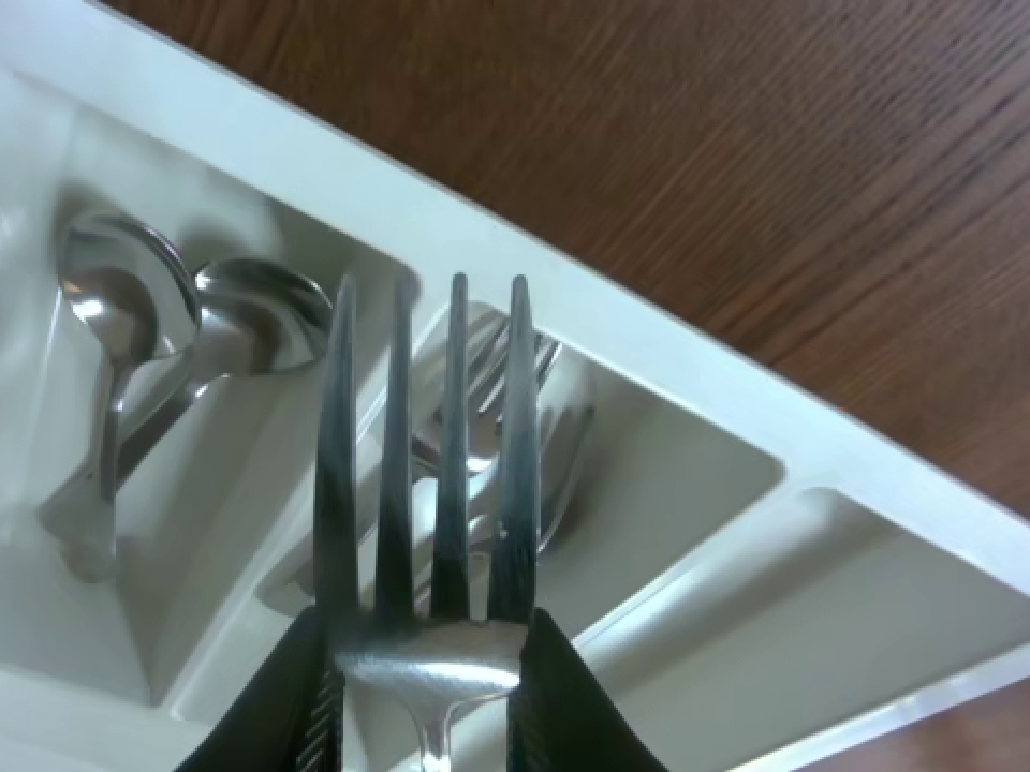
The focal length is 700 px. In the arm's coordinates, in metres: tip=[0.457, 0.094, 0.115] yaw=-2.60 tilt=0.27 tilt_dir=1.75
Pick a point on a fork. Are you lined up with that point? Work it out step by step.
Fork: at (440, 661)
Where the gripper would land: (417, 638)
Gap right in the picture ≈ 0.004 m
Gap up in the picture ≈ 0.002 m
Picture right, in the arm's axes = (cos(yaw), sin(yaw)) = (cos(-2.60), sin(-2.60)) = (-0.857, -0.516)
Picture up, in the arm's axes = (-sin(yaw), cos(yaw)) = (0.516, -0.857)
Move = gap right * picture right + gap up * picture up = 0.004 * (-0.857, -0.516) + 0.002 * (0.516, -0.857) = (-0.002, -0.004) m
New position = tip + move = (0.457, 0.094) + (-0.002, -0.004) = (0.455, 0.090) m
Distance to move = sqrt((-0.002)^2 + (-0.004)^2) = 0.004 m
Lined up (within 0.02 m)? 0.004 < 0.02, so yes
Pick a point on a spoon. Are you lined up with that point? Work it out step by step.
Spoon: at (121, 271)
Where the gripper would land: (417, 638)
Gap right in the picture ≈ -0.090 m
Gap up in the picture ≈ -0.006 m (as if seen from straight overhead; perspective puts the point's pixel above the landing spot)
Picture right, in the arm's axes = (cos(yaw), sin(yaw)) = (cos(-2.60), sin(-2.60)) = (-0.857, -0.516)
Picture up, in the arm's axes = (-sin(yaw), cos(yaw)) = (0.516, -0.857)
Move = gap right * picture right + gap up * picture up = -0.090 * (-0.857, -0.516) + (-0.006) * (0.516, -0.857) = (0.074, 0.052) m
New position = tip + move = (0.457, 0.094) + (0.074, 0.052) = (0.531, 0.146) m
Distance to move = sqrt(0.074^2 + 0.052^2) = 0.090 m
Lined up (within 0.02 m)? 0.090 >= 0.02, so no
